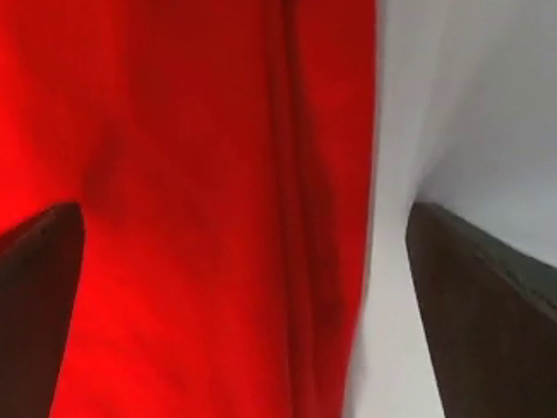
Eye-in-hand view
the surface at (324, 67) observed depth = 0.127 m.
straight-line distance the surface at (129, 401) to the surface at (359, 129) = 0.102 m.
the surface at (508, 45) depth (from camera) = 0.120 m.
